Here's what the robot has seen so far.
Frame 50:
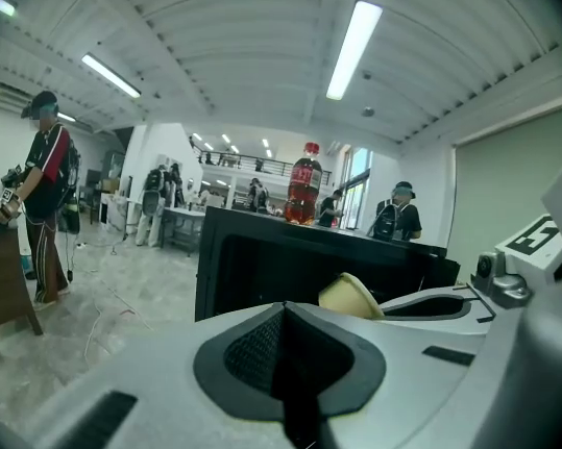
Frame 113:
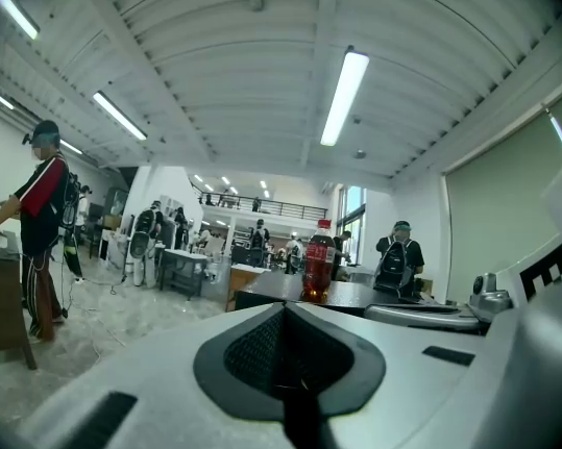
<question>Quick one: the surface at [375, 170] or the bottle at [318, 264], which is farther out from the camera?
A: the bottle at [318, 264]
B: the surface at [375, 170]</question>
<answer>B</answer>
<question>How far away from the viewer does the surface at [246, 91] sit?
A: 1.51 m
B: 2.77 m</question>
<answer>A</answer>
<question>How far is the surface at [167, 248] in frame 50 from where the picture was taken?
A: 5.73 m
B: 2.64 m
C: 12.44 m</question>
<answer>B</answer>
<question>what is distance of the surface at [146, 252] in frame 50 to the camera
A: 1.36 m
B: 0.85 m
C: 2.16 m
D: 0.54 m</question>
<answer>C</answer>
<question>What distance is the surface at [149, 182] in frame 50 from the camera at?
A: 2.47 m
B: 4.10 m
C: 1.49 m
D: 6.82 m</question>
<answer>A</answer>
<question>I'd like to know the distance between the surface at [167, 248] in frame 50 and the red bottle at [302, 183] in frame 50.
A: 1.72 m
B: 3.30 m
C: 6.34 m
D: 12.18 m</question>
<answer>B</answer>
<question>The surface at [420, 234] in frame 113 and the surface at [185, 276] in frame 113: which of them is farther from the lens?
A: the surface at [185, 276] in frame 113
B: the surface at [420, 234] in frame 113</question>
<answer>A</answer>
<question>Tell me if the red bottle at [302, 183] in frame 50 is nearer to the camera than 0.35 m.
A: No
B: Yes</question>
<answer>B</answer>
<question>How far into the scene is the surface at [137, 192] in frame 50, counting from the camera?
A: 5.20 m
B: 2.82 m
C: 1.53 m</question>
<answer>B</answer>
